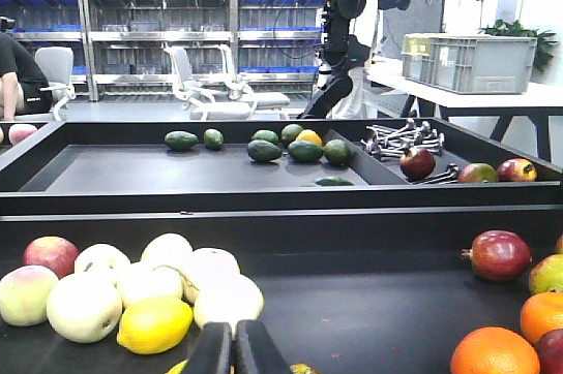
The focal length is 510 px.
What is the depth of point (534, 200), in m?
0.943
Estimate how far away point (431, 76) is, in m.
2.364
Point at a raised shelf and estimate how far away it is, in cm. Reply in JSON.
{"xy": [108, 169], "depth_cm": 131.8}
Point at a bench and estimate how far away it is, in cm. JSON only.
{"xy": [388, 320], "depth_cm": 66.3}
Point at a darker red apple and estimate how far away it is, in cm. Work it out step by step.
Location: (498, 253)
Opposite edges: (484, 232), (515, 279)
Size in the image = √((515 − 484)² + (279 − 232)²) = 56 px
Physical size ≈ 7.7 cm
Distance from the camera = focal length × physical size ÷ size in the image = 510 × 7.7 ÷ 56 = 70.1 cm
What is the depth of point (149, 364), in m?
0.583
